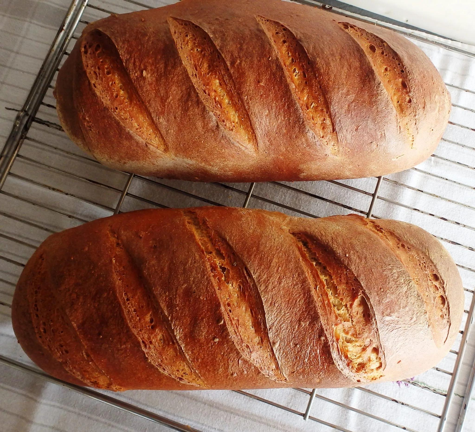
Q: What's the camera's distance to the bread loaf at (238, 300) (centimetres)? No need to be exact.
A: About 33 cm.
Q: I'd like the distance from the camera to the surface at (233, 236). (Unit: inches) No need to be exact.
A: About 13 in.
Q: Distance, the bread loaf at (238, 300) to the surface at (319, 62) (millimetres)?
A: About 173 mm.
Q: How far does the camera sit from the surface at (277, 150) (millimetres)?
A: About 358 mm.
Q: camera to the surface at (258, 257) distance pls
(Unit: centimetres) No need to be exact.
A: About 33 cm.
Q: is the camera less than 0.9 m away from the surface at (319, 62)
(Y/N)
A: Y.
